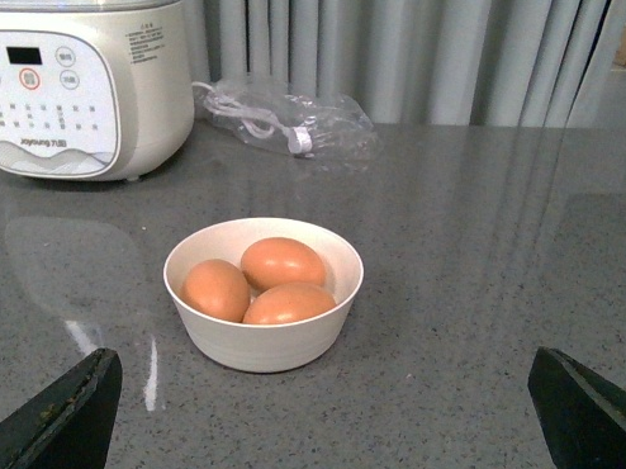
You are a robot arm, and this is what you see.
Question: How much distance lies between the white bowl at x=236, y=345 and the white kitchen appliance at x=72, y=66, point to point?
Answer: 299 millimeters.

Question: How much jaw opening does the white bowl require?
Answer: 108 millimeters.

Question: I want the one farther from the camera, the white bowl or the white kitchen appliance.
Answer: The white kitchen appliance.

